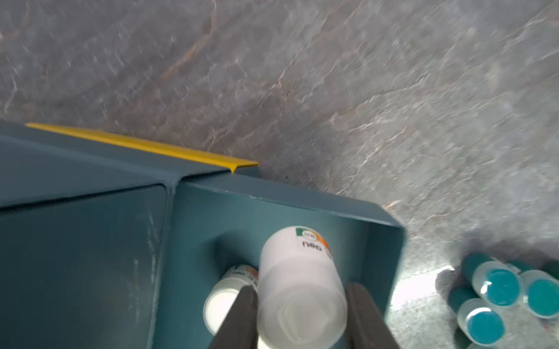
Kindly provide the distance between the point at (451, 189) and the point at (133, 68). Use cm. Answer: 36.7 cm
How far into the scene is the point at (347, 298), counting from the camera in cm? Answer: 8.8 cm
Next, the distance between the point at (184, 335) and the point at (443, 19). Use cm. Answer: 35.0 cm
How much distance separates the camera from the point at (443, 19) in cm? Answer: 22.3 cm
